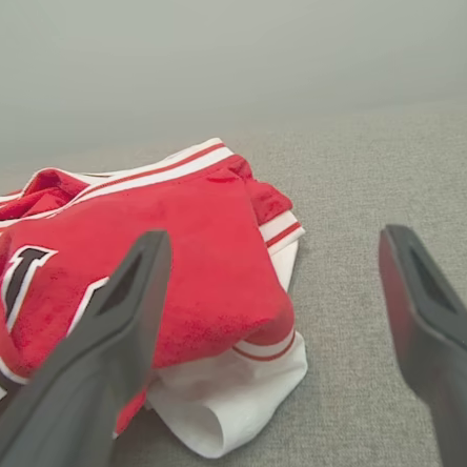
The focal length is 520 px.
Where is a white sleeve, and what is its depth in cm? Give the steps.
Position in the image: (214, 396)
Opposite edges: (165, 421), (303, 376)
Apparent size = √((303 - 165)² + (421 - 376)²) = 145 px
Physical size ≈ 5.9 cm
Distance = focal length × physical size / apparent size = 520 × 5.9 / 145 = 21.2 cm
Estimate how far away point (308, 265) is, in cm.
28.2
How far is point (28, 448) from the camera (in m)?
0.060
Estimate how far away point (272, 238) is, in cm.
27.0
